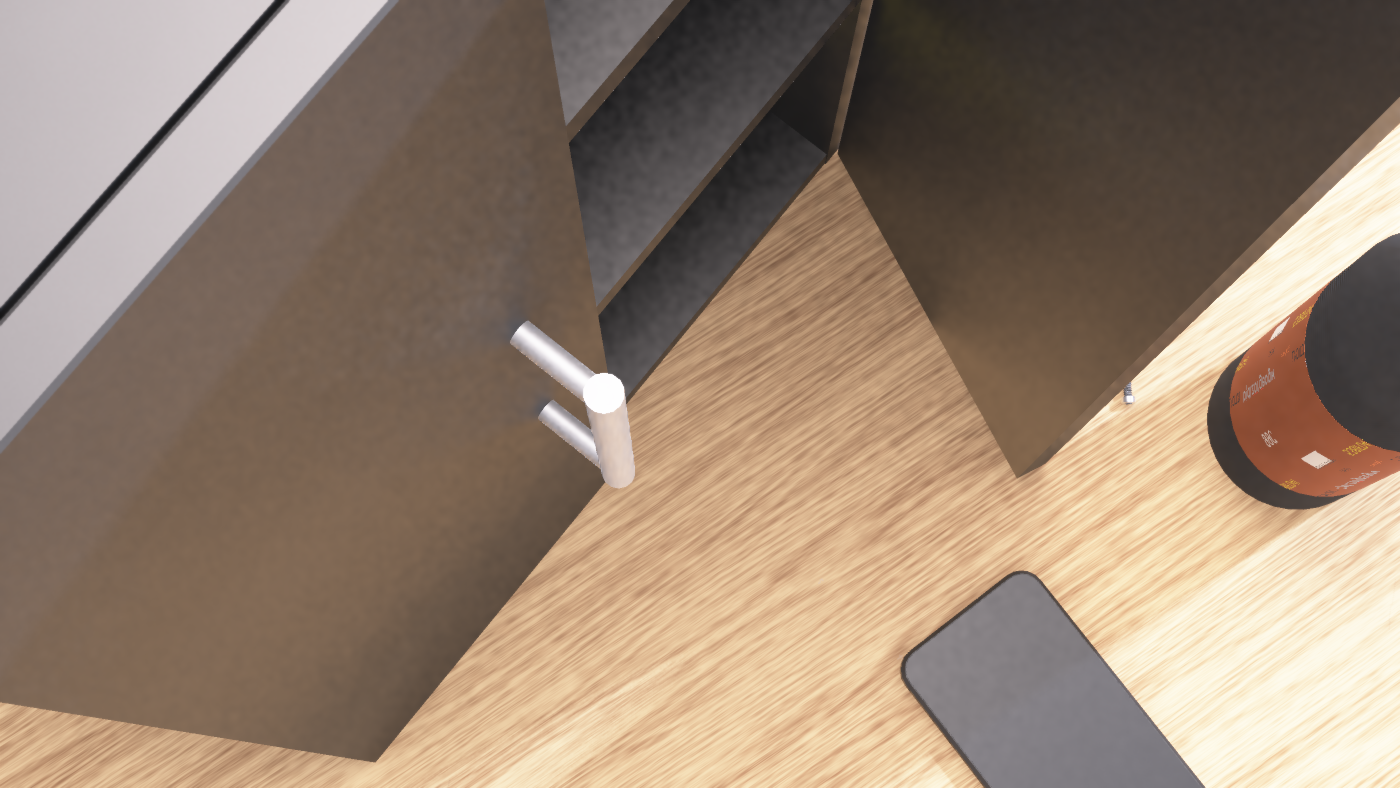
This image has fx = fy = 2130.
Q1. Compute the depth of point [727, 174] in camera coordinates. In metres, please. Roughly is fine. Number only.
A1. 0.94

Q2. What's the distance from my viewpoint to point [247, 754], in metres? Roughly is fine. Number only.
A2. 0.91

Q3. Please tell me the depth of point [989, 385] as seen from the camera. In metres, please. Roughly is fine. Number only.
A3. 0.89

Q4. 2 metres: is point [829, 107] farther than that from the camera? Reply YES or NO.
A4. NO

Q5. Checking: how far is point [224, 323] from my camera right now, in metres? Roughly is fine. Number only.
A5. 0.37

